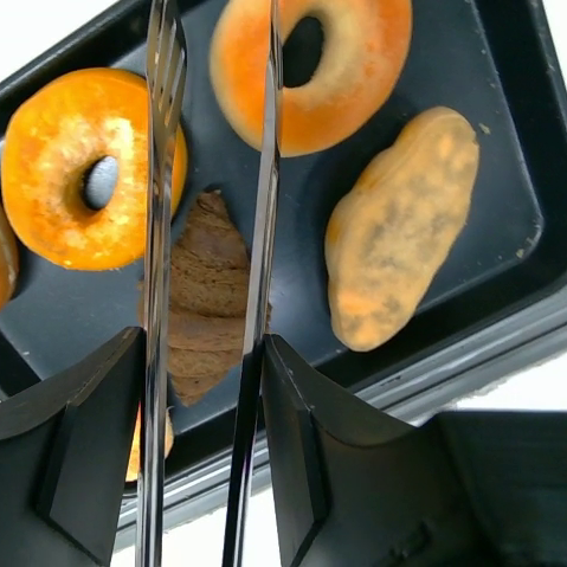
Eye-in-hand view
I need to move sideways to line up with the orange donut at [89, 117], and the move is 0.05 meters left.
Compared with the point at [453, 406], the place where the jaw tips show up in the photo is higher.
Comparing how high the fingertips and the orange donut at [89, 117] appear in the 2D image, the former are lower.
